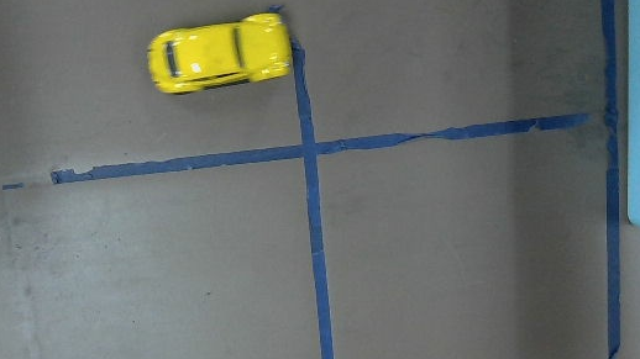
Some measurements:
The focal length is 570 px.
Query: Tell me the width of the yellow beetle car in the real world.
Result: Approximately 45 mm.
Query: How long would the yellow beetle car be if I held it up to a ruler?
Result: Approximately 108 mm.
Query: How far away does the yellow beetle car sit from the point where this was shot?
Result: Approximately 428 mm.
